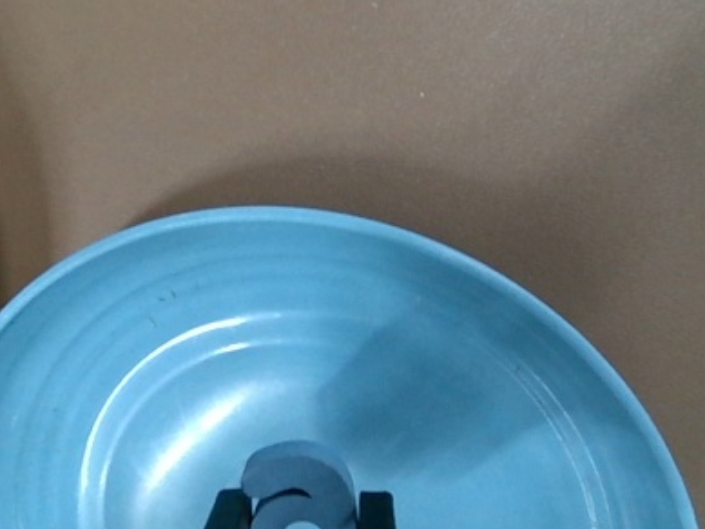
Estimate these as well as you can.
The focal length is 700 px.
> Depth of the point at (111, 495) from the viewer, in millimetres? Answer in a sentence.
The estimated depth of the point at (111, 495) from the camera is 203 mm.
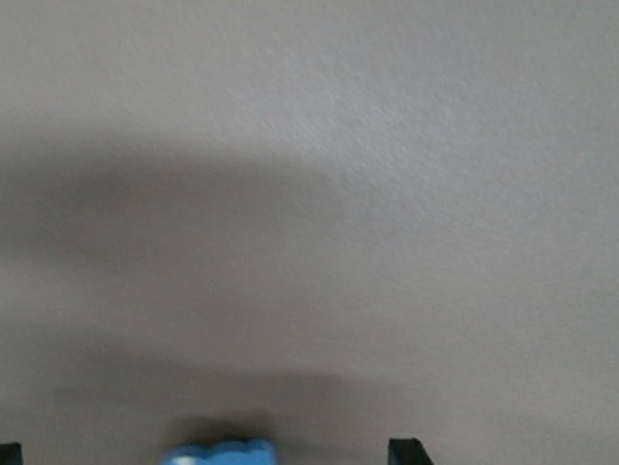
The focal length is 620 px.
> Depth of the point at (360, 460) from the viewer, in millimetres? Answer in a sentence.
The estimated depth of the point at (360, 460) from the camera is 199 mm.
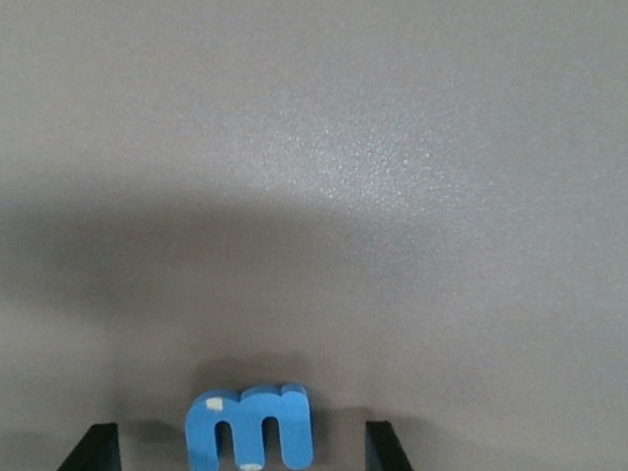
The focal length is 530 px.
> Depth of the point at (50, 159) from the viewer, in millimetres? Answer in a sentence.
The estimated depth of the point at (50, 159) from the camera is 145 mm.
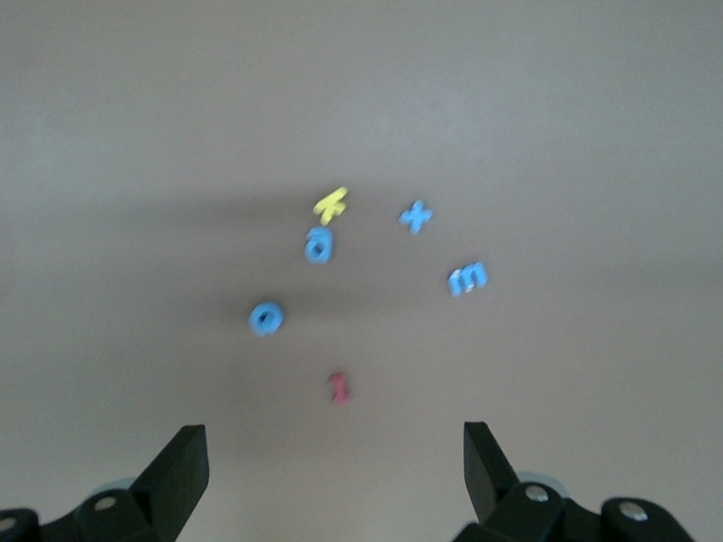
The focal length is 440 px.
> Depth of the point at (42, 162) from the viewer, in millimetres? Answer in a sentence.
The estimated depth of the point at (42, 162) from the camera is 434 mm.
